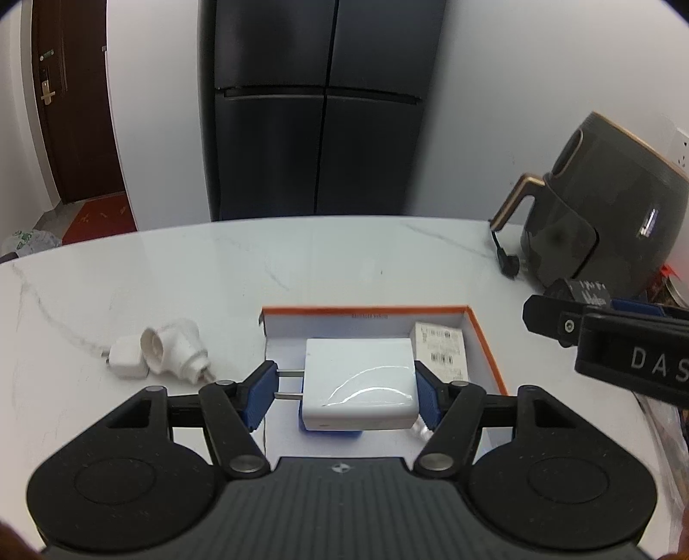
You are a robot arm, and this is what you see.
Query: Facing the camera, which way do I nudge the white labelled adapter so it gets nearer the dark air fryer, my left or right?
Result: left
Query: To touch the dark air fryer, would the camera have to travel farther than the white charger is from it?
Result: yes
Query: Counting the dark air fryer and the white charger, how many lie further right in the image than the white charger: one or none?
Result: one
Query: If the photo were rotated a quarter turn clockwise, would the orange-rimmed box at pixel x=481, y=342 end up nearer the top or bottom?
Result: bottom
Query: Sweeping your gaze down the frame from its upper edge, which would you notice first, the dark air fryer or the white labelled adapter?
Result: the dark air fryer
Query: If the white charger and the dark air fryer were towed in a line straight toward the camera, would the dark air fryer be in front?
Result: no
